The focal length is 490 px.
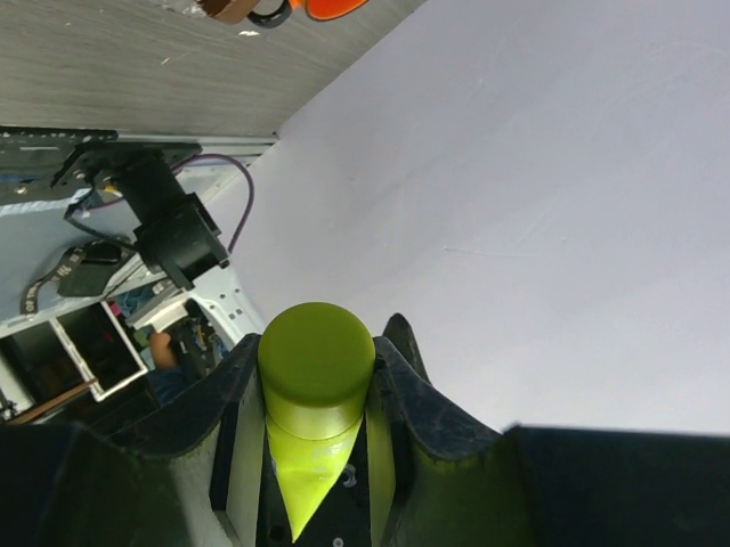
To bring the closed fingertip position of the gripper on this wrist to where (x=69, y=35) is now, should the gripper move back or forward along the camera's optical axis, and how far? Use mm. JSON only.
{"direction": "forward", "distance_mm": 169}

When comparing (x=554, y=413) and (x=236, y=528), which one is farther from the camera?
(x=554, y=413)

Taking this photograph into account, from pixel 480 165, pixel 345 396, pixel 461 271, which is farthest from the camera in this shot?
pixel 461 271

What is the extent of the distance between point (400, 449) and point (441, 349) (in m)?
0.754

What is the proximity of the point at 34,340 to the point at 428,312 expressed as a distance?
3.214 metres

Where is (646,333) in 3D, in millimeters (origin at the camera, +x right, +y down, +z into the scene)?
(400, 86, 739)

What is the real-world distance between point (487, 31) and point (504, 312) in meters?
0.405

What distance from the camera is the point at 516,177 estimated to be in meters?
0.726

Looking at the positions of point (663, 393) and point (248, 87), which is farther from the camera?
point (663, 393)

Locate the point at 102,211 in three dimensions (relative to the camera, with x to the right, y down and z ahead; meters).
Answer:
(-0.343, -0.081, 0.613)

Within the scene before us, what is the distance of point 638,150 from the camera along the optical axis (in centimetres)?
68.1

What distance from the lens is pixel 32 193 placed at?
46.3 centimetres

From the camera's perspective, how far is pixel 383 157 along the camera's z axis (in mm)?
764

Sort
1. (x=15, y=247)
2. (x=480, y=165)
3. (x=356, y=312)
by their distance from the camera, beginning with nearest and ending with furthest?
(x=15, y=247)
(x=480, y=165)
(x=356, y=312)

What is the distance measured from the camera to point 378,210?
2.589ft

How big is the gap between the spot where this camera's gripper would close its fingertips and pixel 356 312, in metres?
0.701

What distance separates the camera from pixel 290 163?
0.808 metres

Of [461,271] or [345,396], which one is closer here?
[345,396]

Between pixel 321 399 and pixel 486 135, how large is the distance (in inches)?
26.59

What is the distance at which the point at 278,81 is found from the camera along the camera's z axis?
2.007ft

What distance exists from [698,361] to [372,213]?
1.678ft

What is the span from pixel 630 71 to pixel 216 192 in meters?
0.642

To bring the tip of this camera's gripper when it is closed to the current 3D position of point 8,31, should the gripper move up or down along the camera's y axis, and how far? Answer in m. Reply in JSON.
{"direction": "up", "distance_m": 0.168}

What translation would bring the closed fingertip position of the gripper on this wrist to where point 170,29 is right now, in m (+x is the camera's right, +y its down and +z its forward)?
(-0.139, -0.215, 0.232)

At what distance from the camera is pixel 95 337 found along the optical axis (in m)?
3.390

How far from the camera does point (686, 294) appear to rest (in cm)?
71.2

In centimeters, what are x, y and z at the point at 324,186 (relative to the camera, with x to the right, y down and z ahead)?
(-6.7, -14.2, 80.2)
